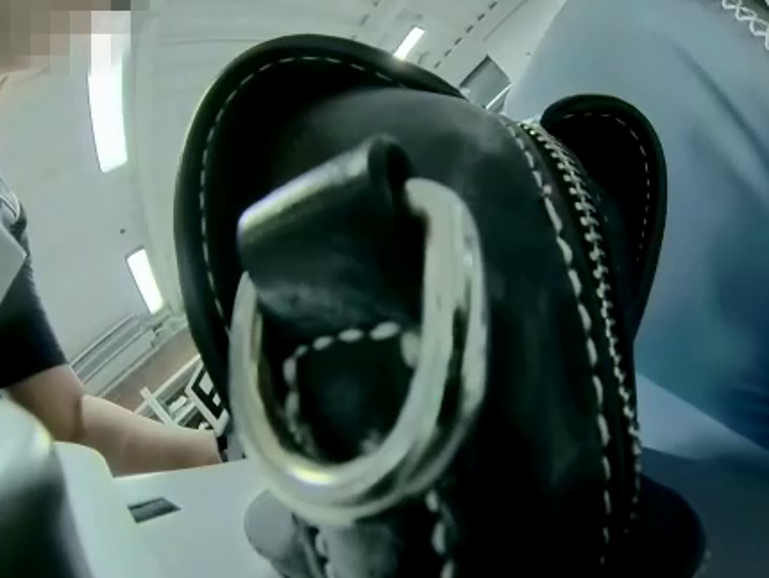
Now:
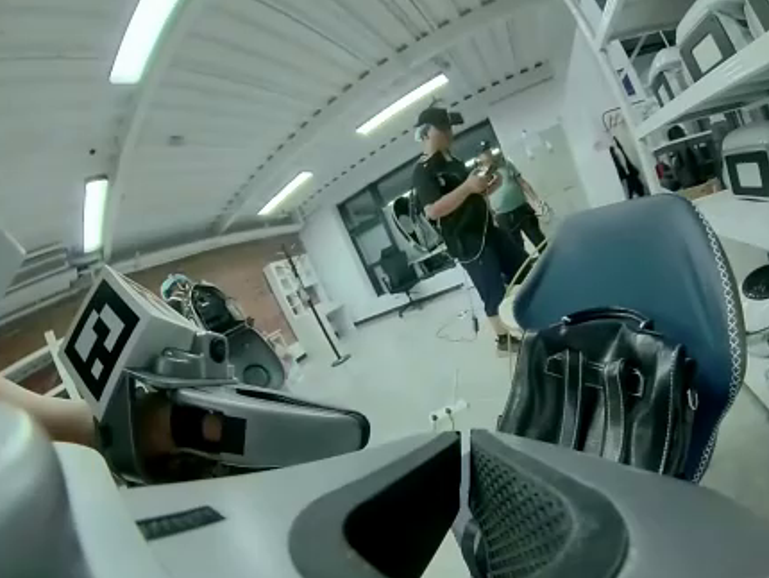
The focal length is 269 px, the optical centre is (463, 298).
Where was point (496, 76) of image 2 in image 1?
[478, 9]
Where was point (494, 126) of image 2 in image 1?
[496, 61]
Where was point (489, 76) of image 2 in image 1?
[470, 11]
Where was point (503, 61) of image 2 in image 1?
out of view
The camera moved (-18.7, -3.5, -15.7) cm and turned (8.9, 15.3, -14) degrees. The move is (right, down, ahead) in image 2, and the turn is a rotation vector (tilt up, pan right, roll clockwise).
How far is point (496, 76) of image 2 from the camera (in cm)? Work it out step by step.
Same point in image 1: (478, 9)
Lens distortion: too large to triangulate
Depth by eye ≈ 335.3 cm
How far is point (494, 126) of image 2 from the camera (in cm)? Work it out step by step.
Same point in image 1: (496, 61)
Lens distortion: too large to triangulate
Depth by eye ≈ 383.1 cm
